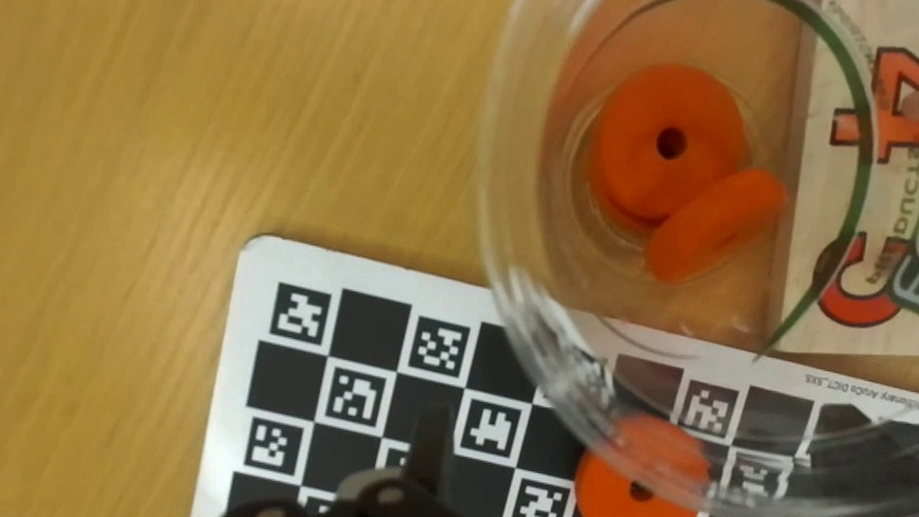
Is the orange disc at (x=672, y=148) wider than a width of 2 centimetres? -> yes
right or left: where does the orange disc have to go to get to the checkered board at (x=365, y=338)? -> left
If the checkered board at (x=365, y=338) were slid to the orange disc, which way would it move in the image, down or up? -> up
